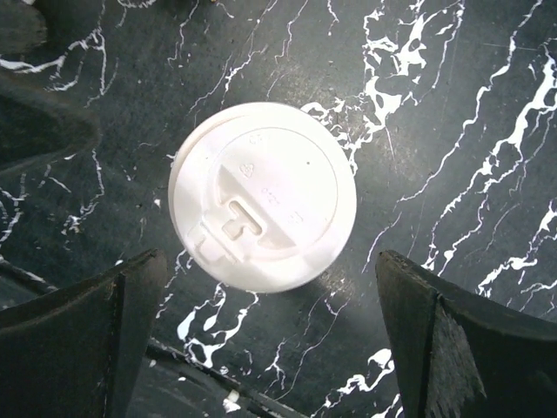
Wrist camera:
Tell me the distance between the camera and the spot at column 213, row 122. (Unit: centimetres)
About 16.8 centimetres
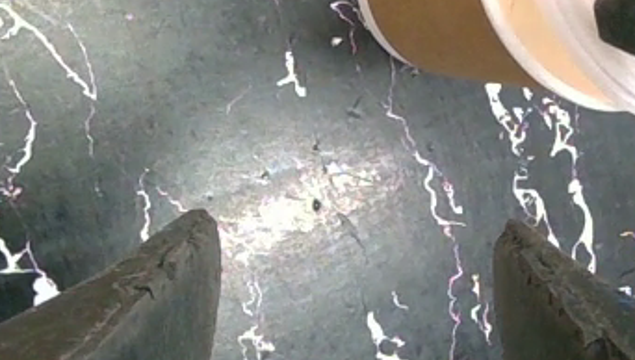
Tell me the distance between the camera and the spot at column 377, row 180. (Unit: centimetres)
About 27.9 centimetres
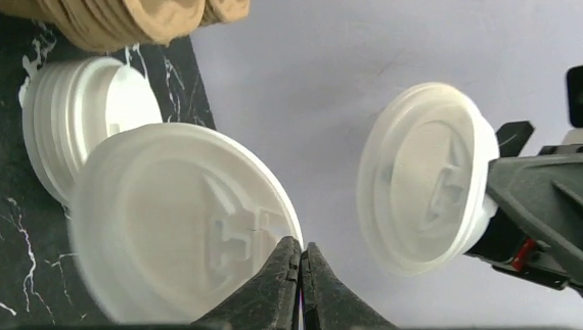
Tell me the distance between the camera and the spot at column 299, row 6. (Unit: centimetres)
About 47.5 centimetres
